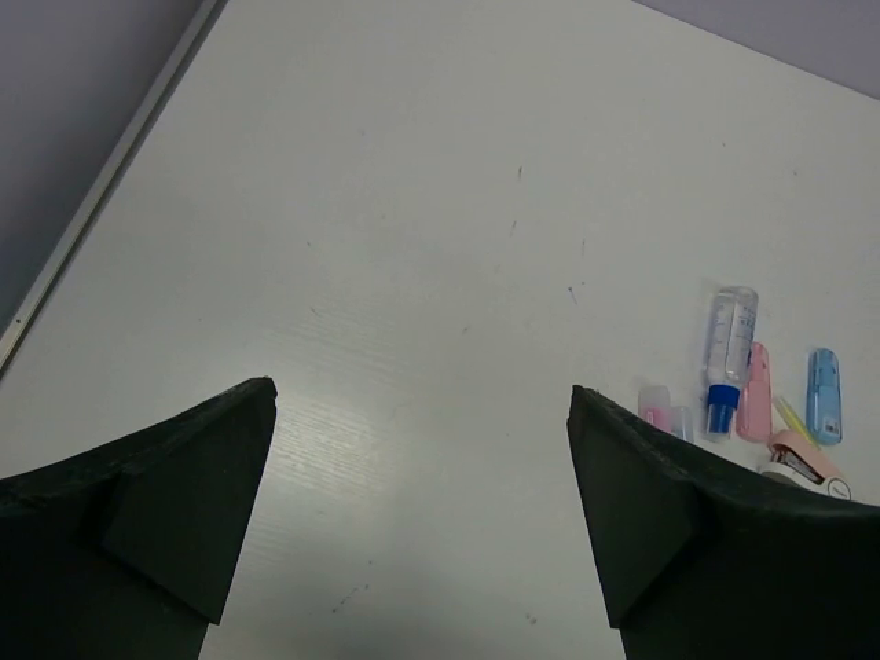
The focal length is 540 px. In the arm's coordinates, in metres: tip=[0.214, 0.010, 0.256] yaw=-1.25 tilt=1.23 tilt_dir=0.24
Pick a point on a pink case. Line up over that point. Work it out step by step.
Pink case: pixel (756, 406)
Going straight down, the gripper lands at: (361, 474)
Error right in the picture: about 0.316 m
Error up in the picture: about 0.058 m
Picture right, in the arm's axes = (cos(yaw), sin(yaw)) = (cos(-1.25), sin(-1.25)) = (0.315, -0.949)
Picture up, in the arm's axes = (-sin(yaw), cos(yaw)) = (0.949, 0.315)
Move = error right * picture right + error up * picture up = 0.316 * (0.315, -0.949) + 0.058 * (0.949, 0.315) = (0.155, -0.282) m
Target = tip + move = (0.214, 0.010) + (0.155, -0.282) = (0.369, -0.272) m
Length of the move = sqrt(0.155^2 + (-0.282)^2) = 0.322 m
Lined up before moving (within 0.02 m)? 0.322 >= 0.02, so no
